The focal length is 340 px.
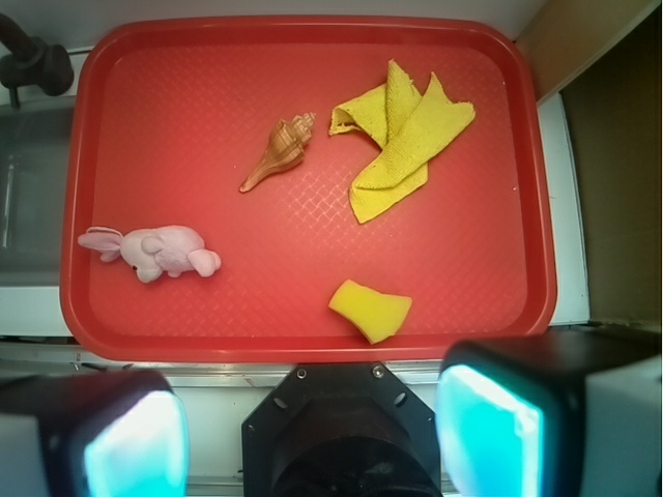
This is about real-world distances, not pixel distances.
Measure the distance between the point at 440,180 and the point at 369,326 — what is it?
14.2cm

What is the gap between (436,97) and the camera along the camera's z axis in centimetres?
28.2

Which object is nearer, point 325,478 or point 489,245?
point 325,478

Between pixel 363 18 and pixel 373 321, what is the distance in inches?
10.56

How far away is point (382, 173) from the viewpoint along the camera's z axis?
0.285m

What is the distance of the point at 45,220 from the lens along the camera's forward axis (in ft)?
0.949

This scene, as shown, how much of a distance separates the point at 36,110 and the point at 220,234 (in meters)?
0.218

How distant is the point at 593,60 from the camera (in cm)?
23.2

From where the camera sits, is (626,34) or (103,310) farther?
(103,310)

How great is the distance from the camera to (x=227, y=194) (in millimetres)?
290

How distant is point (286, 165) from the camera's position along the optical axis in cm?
28.0

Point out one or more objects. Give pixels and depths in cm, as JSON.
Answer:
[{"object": "brown spiral seashell", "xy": [280, 153], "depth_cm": 27.1}, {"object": "crumpled yellow cloth", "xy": [402, 134], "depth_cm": 27.5}, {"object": "pink bunny", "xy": [153, 250], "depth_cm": 24.6}, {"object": "yellow sponge block", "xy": [371, 311], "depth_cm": 25.6}]

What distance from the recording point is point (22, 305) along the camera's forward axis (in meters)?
0.283

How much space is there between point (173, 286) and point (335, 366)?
148 millimetres

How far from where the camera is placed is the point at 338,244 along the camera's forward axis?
0.287 metres

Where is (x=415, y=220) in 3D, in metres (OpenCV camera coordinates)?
(0.086, -0.029, 0.290)

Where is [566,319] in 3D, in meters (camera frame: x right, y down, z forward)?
(0.224, 0.059, 0.290)
